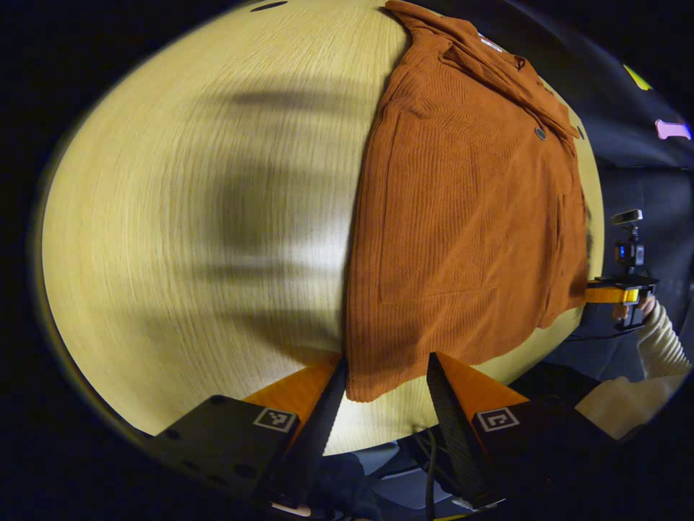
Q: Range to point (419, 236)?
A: 0.141 metres.
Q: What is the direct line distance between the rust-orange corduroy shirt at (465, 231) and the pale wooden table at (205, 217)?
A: 0.171 metres.
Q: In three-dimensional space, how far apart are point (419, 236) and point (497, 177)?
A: 0.106 metres.
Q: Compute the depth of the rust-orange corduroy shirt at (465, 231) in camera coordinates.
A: 0.150 metres.
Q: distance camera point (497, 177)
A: 0.158 metres.
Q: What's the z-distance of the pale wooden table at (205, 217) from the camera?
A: 0.113 metres.
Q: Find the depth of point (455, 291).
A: 0.159 metres.
